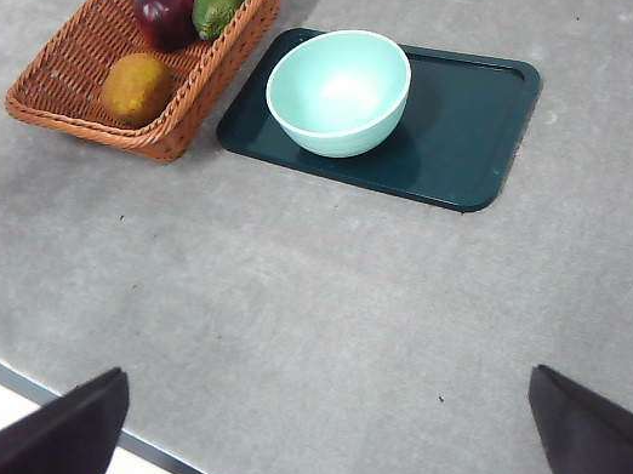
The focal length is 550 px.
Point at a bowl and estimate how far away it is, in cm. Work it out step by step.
Location: (336, 91)
Opposite edges: (292, 140), (392, 40)
Size in the image = sqrt((392 - 292)**2 + (140 - 40)**2) = 141 px
True size ~ 11.9 cm
Depth = focal length * true size / size in the image = 550 * 11.9 / 141 = 46.4 cm
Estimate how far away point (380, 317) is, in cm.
40.1
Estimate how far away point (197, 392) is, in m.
0.398
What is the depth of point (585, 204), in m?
0.416
